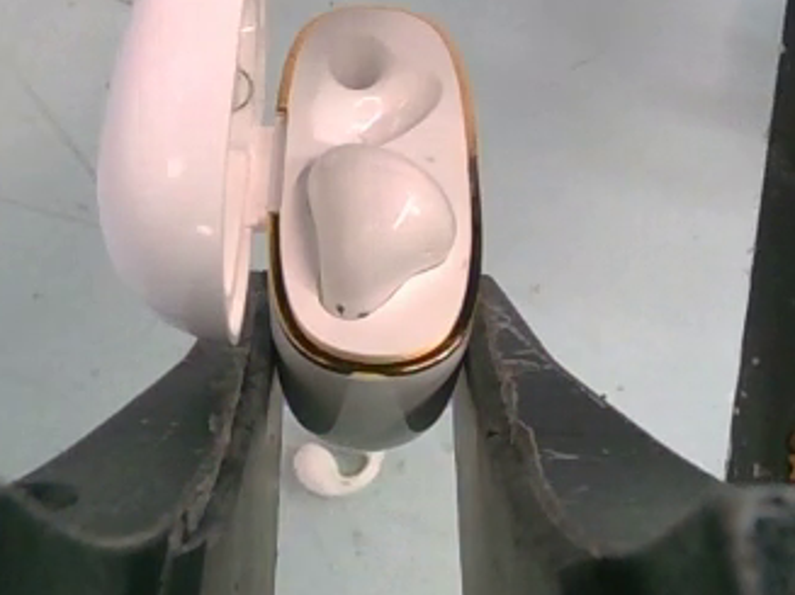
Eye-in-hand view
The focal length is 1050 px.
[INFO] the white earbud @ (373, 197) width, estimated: 1.4 cm
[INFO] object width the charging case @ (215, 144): 4.2 cm
